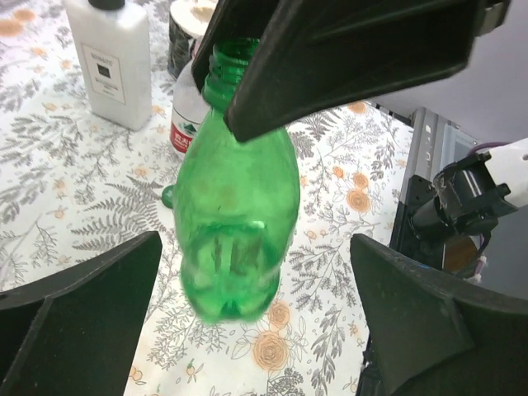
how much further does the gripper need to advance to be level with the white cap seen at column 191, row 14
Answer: The white cap seen at column 191, row 14 is 41.6 centimeters ahead.
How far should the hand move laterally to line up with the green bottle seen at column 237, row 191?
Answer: Around 0.7 centimeters to the left.
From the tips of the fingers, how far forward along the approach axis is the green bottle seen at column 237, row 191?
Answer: Something like 0.5 centimeters.
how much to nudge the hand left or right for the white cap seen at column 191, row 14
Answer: 9.5 centimeters to the left, approximately.
